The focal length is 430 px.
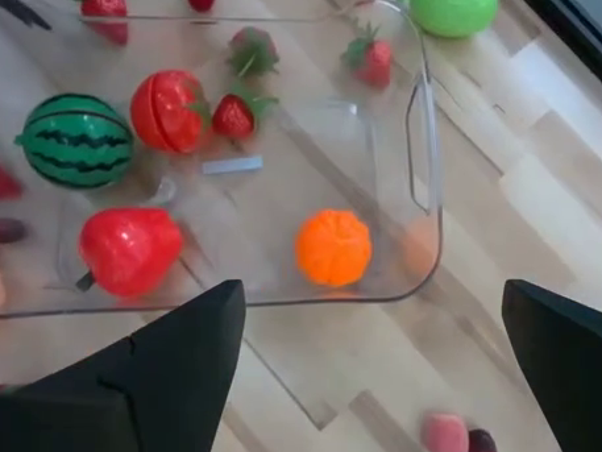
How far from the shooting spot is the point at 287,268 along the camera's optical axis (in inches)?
12.38

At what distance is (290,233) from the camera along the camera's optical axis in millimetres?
319

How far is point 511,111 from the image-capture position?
33.7 cm

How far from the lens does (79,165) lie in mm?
273

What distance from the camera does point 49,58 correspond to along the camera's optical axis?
34.5cm

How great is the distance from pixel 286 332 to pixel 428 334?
0.103 m

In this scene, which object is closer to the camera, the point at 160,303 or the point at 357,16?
the point at 160,303

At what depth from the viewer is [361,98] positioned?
1.112ft

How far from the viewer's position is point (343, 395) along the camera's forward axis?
11.72 inches

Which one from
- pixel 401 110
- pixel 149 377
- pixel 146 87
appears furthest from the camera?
pixel 401 110

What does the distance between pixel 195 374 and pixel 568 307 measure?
7.4 cm

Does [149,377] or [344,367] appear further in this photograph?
[344,367]

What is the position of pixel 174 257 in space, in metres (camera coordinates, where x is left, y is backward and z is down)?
(0.080, -0.285, 0.020)

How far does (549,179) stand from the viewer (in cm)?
32.6

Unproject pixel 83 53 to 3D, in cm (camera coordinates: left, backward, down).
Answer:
(16.5, -34.6, -13.2)

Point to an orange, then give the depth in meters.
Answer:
(332, 247), 0.277 meters

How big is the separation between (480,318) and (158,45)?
32.3cm

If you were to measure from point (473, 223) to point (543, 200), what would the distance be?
6.2 cm
